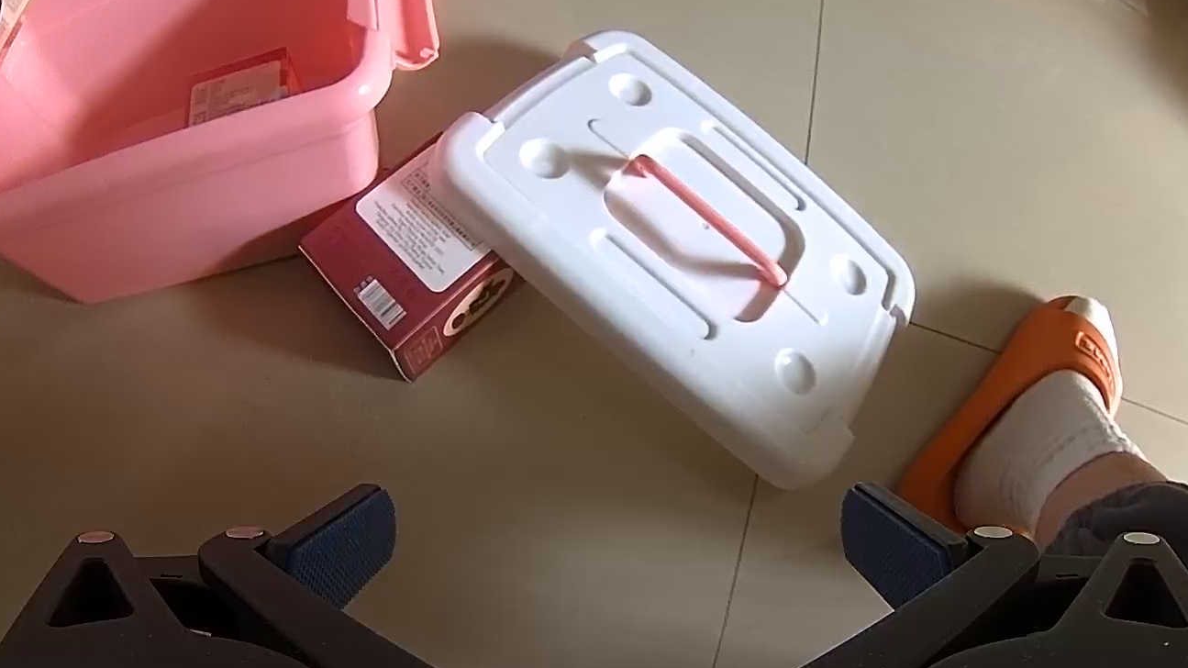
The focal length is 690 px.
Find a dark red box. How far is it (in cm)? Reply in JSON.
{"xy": [415, 277], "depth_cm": 33.3}
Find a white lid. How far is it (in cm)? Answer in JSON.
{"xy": [767, 364], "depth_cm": 35.7}
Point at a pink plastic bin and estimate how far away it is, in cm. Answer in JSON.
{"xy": [83, 173], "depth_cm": 22.9}
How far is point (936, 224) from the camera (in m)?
0.471
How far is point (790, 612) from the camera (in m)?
0.362
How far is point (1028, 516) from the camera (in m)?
0.307
